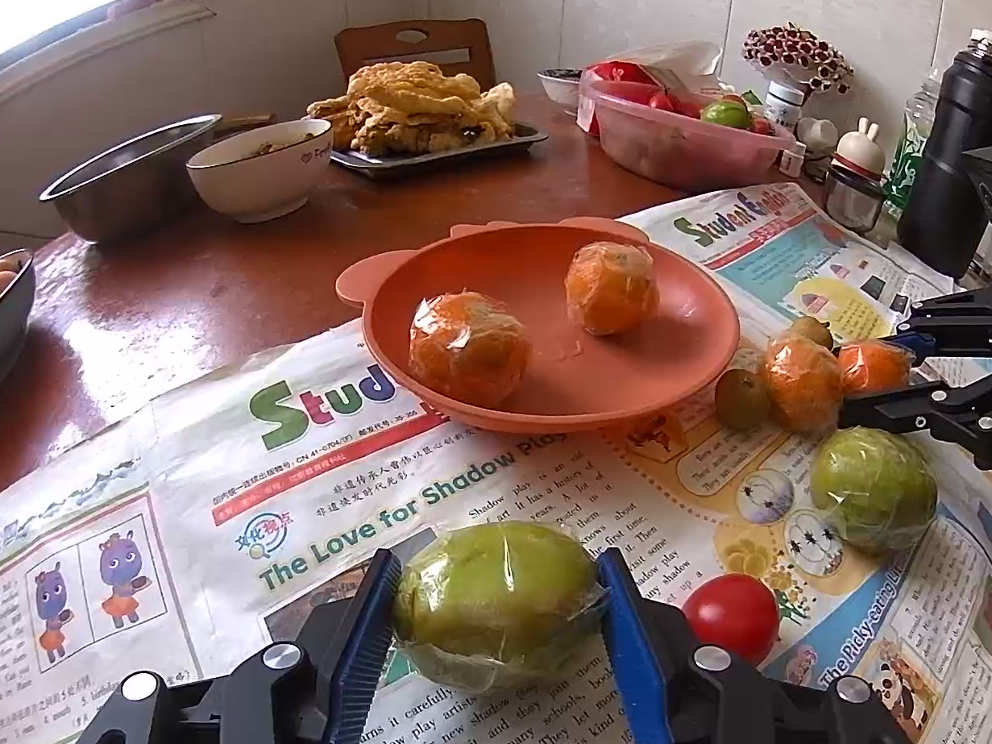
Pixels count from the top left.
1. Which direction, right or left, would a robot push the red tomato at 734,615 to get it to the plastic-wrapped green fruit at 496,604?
left
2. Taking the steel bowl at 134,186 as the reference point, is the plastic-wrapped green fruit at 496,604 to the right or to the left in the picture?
right
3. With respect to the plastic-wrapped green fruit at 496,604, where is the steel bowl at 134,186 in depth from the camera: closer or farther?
farther
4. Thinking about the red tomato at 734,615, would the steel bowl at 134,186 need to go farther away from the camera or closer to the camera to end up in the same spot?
closer
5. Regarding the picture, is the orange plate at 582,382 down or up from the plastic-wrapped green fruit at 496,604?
up
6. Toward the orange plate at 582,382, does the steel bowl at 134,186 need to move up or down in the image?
down
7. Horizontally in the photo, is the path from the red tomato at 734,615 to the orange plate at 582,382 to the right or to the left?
left
